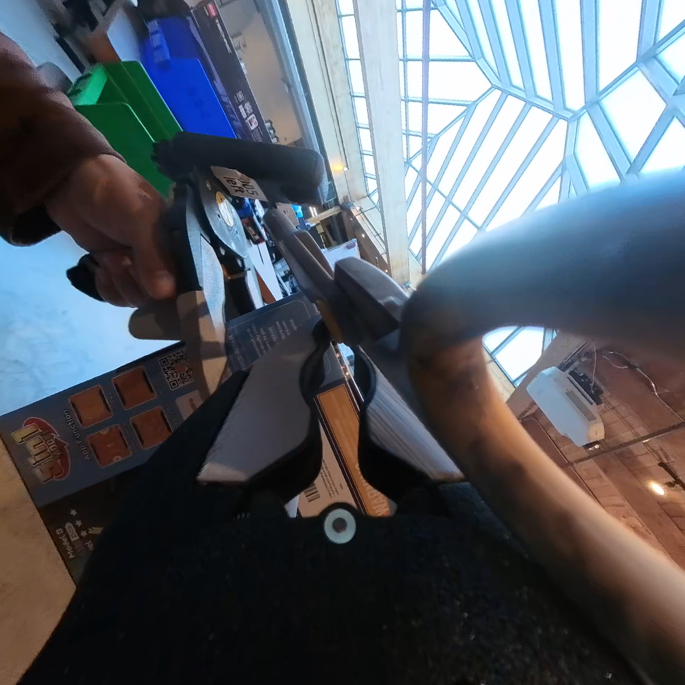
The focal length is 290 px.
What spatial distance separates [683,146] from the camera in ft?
10.215

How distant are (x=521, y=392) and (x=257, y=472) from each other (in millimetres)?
4899

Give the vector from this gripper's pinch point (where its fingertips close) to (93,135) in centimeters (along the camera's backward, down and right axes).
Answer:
(-3.0, -11.7, -15.8)

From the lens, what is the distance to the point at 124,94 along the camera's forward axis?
45.6 cm

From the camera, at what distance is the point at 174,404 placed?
18.4 centimetres

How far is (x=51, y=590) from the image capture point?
0.180 metres

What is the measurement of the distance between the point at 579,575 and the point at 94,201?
264 millimetres

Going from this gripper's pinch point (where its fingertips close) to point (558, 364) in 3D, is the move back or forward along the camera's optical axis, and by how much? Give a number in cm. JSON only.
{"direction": "forward", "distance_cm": 294.2}

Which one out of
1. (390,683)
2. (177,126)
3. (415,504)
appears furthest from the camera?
(177,126)

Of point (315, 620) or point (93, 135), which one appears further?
point (93, 135)

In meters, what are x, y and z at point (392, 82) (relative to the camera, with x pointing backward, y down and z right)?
(-4.709, -4.253, 0.821)

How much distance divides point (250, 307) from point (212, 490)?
0.674 feet

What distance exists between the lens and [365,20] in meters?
4.045

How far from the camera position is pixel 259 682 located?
0.036m

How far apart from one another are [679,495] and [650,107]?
4.487m

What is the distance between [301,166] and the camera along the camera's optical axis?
19.6cm

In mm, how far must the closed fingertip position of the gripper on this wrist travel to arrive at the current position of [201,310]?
82

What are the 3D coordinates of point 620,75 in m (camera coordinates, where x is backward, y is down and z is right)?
(-3.711, -3.448, 3.596)

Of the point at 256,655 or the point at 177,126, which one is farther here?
the point at 177,126

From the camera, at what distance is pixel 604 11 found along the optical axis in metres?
3.487

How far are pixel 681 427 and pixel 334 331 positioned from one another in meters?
3.721

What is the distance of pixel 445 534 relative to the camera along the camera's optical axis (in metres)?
0.051

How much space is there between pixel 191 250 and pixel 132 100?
1.692ft

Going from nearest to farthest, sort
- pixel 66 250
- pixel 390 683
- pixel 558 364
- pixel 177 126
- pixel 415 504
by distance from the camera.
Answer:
pixel 390 683
pixel 415 504
pixel 66 250
pixel 177 126
pixel 558 364

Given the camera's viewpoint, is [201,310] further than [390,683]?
Yes

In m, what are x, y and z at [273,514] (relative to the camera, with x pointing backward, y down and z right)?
(-0.056, 0.033, -0.013)

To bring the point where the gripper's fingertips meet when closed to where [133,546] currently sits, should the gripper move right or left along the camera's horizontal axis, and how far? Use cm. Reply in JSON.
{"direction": "left", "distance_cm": 3.7}
